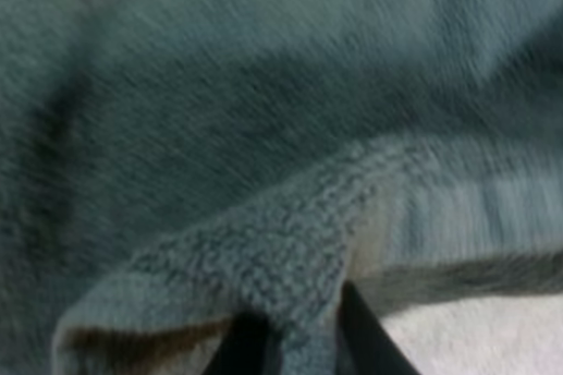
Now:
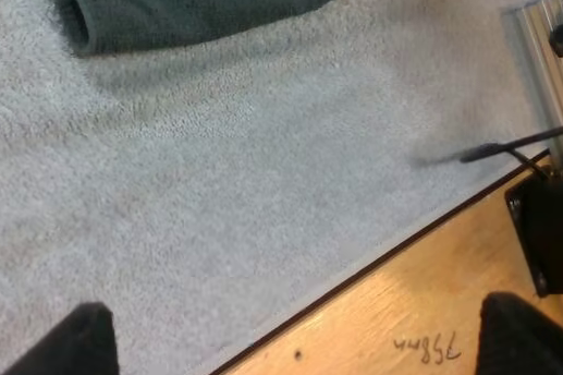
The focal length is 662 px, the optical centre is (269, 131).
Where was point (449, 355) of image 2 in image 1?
out of view
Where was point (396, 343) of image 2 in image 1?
out of view
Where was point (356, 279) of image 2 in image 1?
out of view
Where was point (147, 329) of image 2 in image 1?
out of view
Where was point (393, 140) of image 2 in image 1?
out of view
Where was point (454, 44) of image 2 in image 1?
out of view
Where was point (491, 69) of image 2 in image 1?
out of view
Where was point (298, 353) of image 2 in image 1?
out of view
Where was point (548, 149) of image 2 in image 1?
out of view
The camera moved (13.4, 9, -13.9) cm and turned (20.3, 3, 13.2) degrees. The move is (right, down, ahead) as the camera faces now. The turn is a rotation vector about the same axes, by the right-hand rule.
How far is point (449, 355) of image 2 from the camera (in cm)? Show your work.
Same point in image 1: out of view, so can't triangulate
Depth ~ 45.2 cm
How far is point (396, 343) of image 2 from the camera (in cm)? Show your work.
Same point in image 1: out of view, so can't triangulate
Depth ~ 42.2 cm
